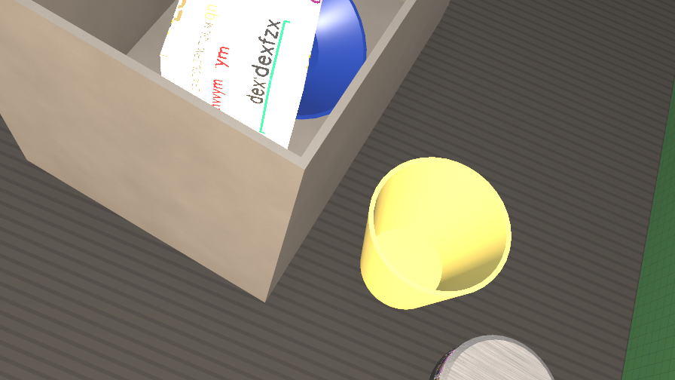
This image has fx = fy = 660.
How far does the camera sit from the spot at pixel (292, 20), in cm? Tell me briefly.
Close to 35.2 centimeters.
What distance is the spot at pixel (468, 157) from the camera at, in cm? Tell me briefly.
Around 54.0 centimeters.
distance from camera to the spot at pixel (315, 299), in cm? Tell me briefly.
The spot at pixel (315, 299) sits about 47.0 centimeters away.
